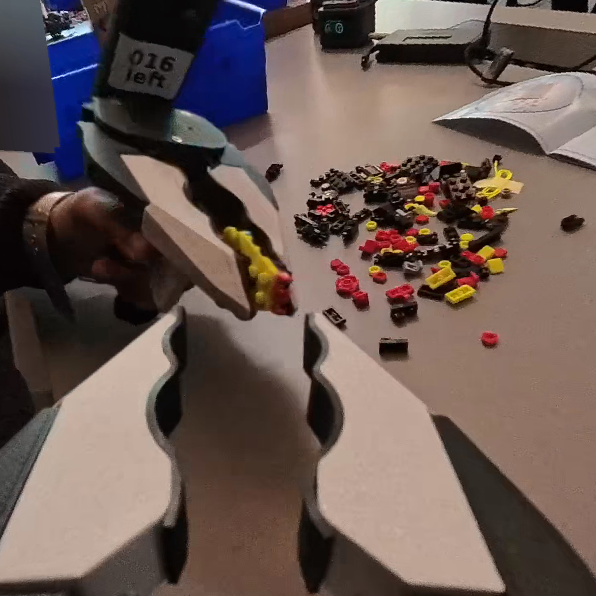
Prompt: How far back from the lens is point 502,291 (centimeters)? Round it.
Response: 31 centimeters

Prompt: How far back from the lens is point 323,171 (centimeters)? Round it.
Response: 47 centimeters

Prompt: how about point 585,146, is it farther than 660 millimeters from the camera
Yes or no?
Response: No

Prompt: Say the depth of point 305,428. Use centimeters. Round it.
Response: 24 centimeters

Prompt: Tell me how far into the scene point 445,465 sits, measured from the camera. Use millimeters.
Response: 81 millimeters

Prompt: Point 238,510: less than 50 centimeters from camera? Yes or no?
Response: Yes

